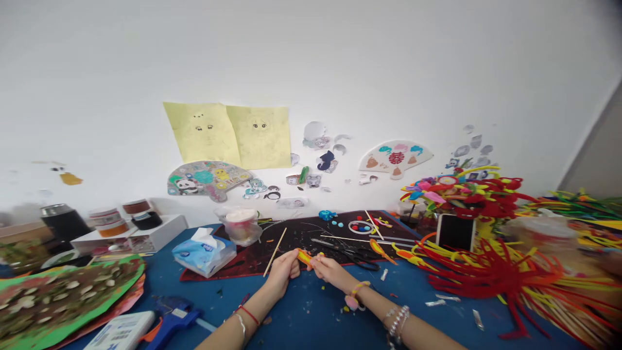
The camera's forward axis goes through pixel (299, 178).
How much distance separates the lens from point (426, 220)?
1.810ft

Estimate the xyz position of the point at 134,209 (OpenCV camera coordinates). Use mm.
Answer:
(-625, 156, 583)

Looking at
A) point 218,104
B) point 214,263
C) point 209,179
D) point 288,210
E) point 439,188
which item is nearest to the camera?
point 214,263

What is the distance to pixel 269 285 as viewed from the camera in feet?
1.03

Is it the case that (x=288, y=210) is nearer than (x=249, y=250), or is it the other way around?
(x=249, y=250)

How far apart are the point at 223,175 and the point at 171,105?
1.139 ft

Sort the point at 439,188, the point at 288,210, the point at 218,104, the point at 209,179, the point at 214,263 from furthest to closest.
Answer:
the point at 288,210 > the point at 209,179 > the point at 218,104 > the point at 439,188 > the point at 214,263

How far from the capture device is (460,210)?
0.46 m

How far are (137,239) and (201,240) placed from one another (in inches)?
15.14

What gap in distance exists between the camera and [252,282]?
0.36 metres

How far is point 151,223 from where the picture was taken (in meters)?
0.56

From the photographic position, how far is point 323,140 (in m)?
0.60

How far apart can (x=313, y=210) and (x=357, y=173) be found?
0.977 feet

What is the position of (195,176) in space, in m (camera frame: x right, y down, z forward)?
(-0.409, -0.013, 0.607)

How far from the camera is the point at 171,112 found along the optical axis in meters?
0.52

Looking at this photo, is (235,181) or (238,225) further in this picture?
(235,181)

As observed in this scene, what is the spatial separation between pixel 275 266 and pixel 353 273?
7.87 inches

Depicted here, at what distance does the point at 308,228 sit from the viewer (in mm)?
594

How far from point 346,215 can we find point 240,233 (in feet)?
1.42

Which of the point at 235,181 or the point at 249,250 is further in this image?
the point at 235,181

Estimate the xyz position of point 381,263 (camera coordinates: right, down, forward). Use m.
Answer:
(0.219, 0.299, 0.411)

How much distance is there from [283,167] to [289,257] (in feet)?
1.34

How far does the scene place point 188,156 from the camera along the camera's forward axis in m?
0.58
